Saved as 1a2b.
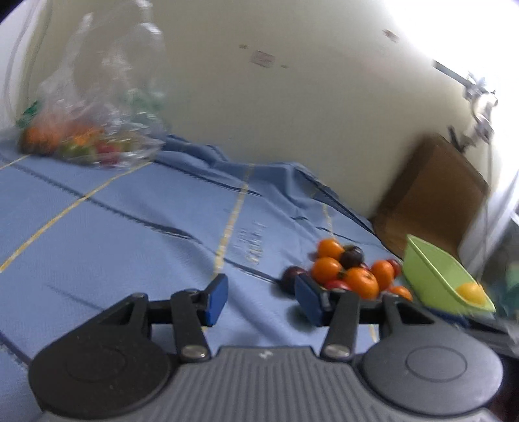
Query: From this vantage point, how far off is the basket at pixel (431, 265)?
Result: 10.7 in
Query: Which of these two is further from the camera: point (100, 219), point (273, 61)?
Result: point (273, 61)
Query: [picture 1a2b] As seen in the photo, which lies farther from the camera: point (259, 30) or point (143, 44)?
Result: point (259, 30)
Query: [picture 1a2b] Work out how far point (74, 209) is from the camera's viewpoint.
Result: 6.8 in
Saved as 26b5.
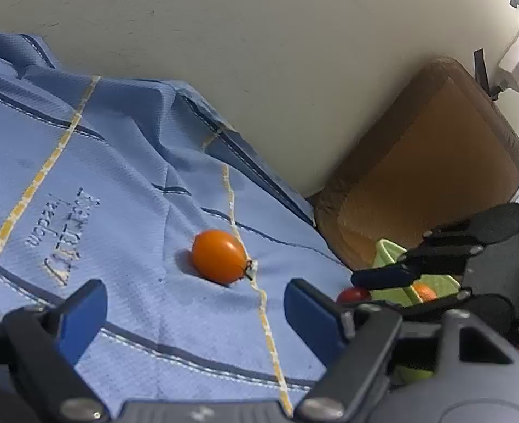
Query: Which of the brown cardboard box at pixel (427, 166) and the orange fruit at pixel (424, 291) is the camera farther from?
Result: the brown cardboard box
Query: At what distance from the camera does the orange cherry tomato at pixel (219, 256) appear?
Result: 9.3 in
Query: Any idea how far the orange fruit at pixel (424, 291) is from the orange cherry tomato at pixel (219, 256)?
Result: 8.0 in
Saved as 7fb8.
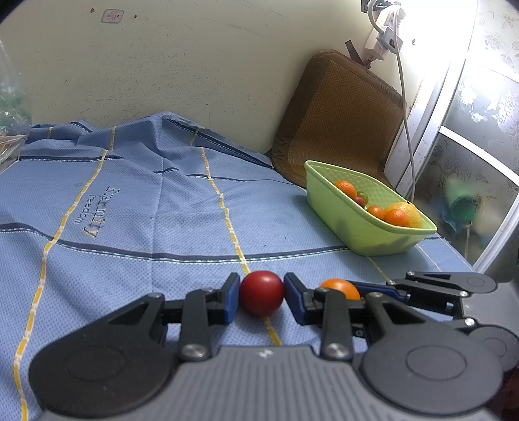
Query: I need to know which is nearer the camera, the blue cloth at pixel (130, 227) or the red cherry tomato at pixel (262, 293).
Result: the red cherry tomato
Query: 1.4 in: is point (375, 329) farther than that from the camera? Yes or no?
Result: yes
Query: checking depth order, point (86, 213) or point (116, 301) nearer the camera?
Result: point (116, 301)
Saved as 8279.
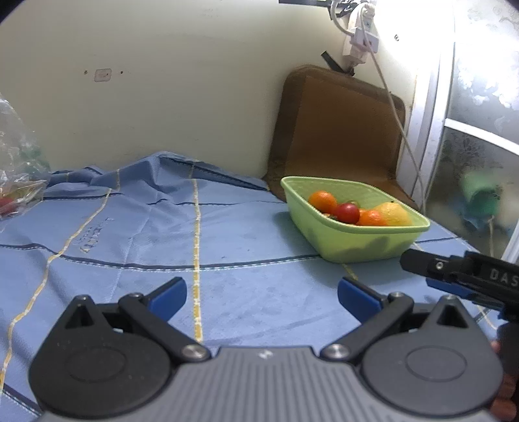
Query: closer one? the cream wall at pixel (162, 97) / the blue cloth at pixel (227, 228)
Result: the blue cloth
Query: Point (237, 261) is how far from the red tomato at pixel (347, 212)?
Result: 5.1 in
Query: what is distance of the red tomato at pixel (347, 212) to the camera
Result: 10.2 in
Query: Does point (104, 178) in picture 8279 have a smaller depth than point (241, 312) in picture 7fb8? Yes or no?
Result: no
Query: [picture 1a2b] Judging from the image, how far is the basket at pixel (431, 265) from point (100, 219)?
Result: 15.4 in
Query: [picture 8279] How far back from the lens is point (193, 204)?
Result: 13.7 in
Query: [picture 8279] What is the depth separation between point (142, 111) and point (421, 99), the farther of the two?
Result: 5.4 in
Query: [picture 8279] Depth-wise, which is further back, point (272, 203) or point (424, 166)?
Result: point (424, 166)
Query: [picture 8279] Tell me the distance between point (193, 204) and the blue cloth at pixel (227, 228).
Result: 3.4 in
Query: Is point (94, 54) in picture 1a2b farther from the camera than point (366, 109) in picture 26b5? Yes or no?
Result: no
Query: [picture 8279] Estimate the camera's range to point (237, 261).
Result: 9.3 in
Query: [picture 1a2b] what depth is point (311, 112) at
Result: 15.5 in
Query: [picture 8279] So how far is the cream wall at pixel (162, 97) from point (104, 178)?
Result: 7.0 in
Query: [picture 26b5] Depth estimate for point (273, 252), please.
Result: 13.0 in
